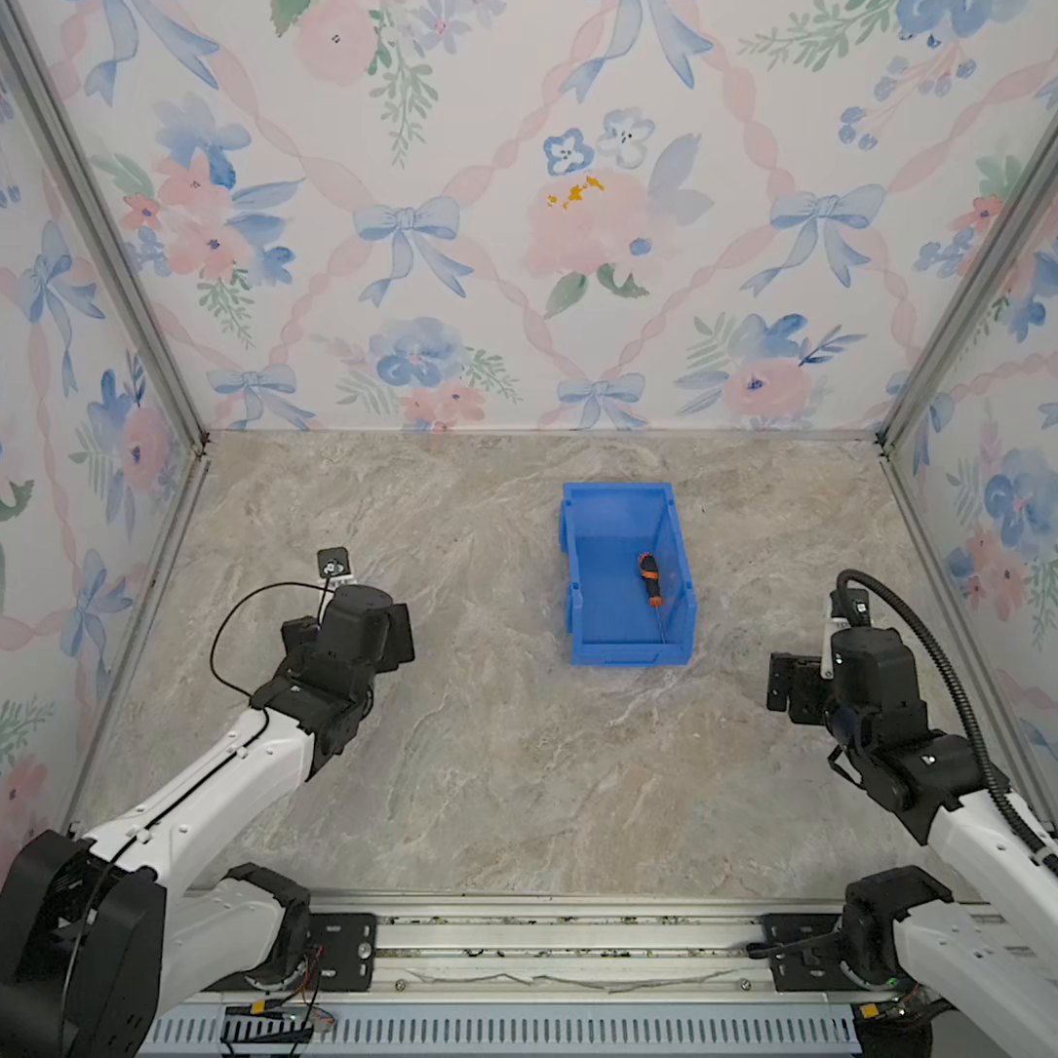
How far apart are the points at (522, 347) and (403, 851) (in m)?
0.721
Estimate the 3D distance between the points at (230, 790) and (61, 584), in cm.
54.8
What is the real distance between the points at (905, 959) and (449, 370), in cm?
92.2
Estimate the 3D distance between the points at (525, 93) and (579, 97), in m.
0.064
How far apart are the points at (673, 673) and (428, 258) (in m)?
0.656
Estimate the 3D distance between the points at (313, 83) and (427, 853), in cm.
89.2
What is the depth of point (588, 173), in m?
0.929
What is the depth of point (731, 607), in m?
1.020
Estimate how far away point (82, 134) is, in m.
0.878
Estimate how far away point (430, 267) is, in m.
1.026
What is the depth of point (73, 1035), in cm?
40.7
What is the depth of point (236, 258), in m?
1.015
